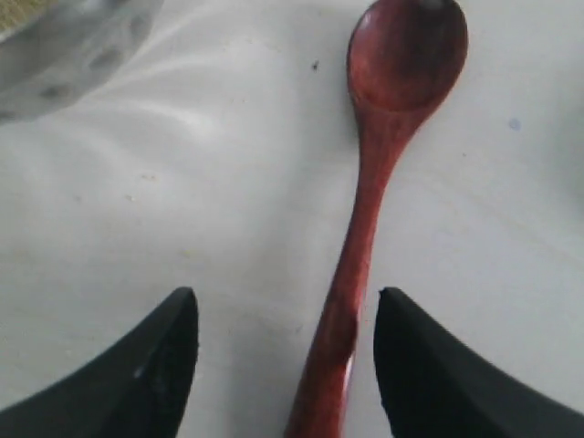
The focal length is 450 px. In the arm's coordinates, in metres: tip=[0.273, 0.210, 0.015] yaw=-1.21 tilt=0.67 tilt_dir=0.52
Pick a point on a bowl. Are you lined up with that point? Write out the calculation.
Bowl: pixel (61, 52)
Where the gripper would land if it went straight down: (295, 322)
Error right in the image ≈ -0.066 m
Error up in the image ≈ 0.073 m
Image right, in the arm's axes = (cos(yaw), sin(yaw)) = (cos(-1.21), sin(-1.21)) = (0.353, -0.936)
Image up, in the arm's axes = (-sin(yaw), cos(yaw)) = (0.936, 0.353)
Move = error right × image right + error up × image up = -0.066 × (0.353, -0.936) + 0.073 × (0.936, 0.353) = (0.045, 0.088) m
Target = tip + move = (0.273, 0.210) + (0.045, 0.088) = (0.318, 0.298) m
Distance to move = √(0.045² + 0.088²) = 0.099 m
Lined up (within 0.02 m)? 0.099 ≥ 0.02, so no
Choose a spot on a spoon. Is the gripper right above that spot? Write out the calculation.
Spoon: pixel (406, 57)
Where the gripper would land if it went straight down: (295, 322)
Error right in the image ≈ 0.039 m
Error up in the image ≈ 0.091 m
Image right, in the arm's axes = (cos(yaw), sin(yaw)) = (cos(-1.21), sin(-1.21)) = (0.353, -0.936)
Image up, in the arm's axes = (-sin(yaw), cos(yaw)) = (0.936, 0.353)
Move = error right × image right + error up × image up = 0.039 × (0.353, -0.936) + 0.091 × (0.936, 0.353) = (0.099, -0.004) m
Target = tip + move = (0.273, 0.210) + (0.099, -0.004) = (0.372, 0.206) m
Distance to move = √(0.099² + (-0.004)²) = 0.099 m
Lined up (within 0.02 m)? 0.099 ≥ 0.02, so no
